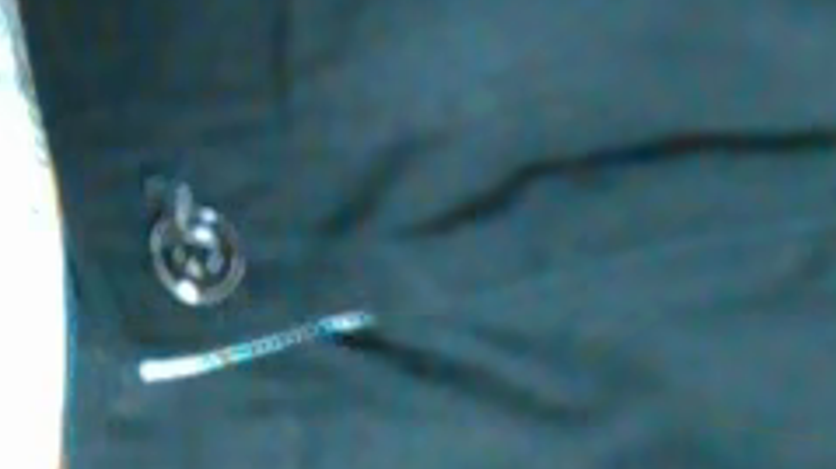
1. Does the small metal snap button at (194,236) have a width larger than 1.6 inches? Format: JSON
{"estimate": false}
